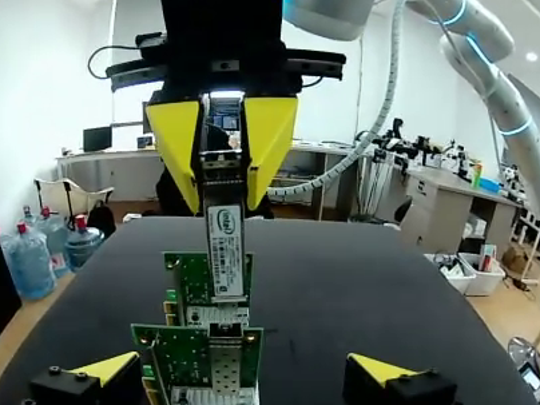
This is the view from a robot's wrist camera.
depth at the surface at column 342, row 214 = 10 ft.
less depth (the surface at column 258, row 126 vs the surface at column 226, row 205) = The surface at column 226, row 205.
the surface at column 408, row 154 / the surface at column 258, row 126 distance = 7 ft.
